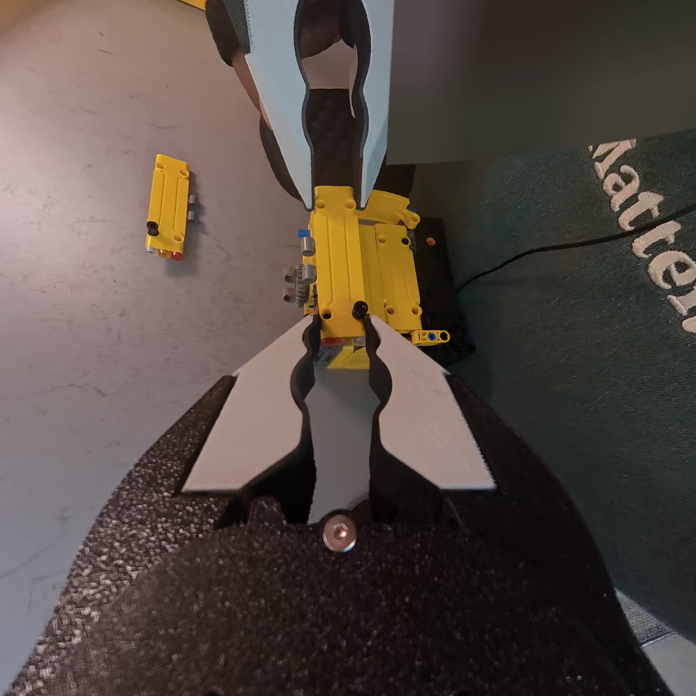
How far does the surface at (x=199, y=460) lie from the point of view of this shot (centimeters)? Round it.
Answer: It's about 7 cm away.
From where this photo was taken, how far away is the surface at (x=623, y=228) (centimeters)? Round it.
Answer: 12 cm from the camera.
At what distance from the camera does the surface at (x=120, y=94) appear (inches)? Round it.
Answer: Close to 10 in.
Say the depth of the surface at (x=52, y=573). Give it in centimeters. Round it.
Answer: About 16 cm.
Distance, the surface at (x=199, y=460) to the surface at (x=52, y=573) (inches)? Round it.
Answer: I get 7 in.
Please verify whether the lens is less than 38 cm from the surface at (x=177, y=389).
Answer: Yes
